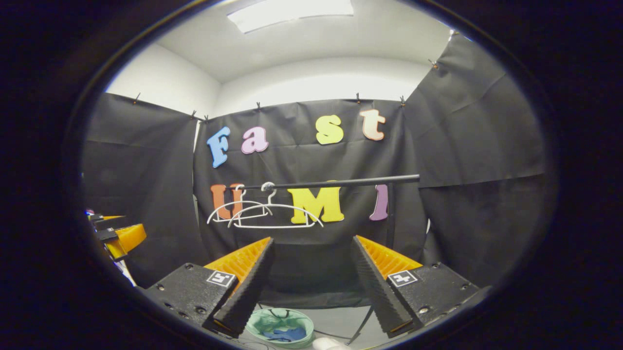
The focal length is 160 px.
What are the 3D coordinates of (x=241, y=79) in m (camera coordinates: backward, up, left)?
(-1.444, 1.440, 0.910)

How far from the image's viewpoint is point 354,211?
0.985 metres

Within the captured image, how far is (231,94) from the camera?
141.5 cm

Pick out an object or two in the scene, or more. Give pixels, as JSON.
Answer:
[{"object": "hamper", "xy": [258, 318]}, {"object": "rail", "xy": [340, 183]}, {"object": "blue clothes", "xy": [287, 334]}]

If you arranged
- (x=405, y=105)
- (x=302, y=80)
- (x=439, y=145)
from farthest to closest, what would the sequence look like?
(x=302, y=80) → (x=405, y=105) → (x=439, y=145)

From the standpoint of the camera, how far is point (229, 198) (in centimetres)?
96.9

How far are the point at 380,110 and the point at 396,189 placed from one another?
0.701m

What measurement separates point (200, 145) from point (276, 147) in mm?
660

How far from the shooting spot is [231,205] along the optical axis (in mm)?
964

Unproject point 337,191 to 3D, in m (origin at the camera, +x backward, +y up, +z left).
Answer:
(-0.994, -0.091, -0.155)

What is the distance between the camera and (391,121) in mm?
1023

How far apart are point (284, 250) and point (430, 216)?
1050mm

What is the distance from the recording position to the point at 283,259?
944mm

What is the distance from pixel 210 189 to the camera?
0.991 metres

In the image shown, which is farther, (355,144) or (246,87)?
(246,87)

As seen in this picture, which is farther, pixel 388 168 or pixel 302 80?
pixel 302 80

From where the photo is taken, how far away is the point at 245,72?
1.476m

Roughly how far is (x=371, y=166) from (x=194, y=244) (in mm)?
1528
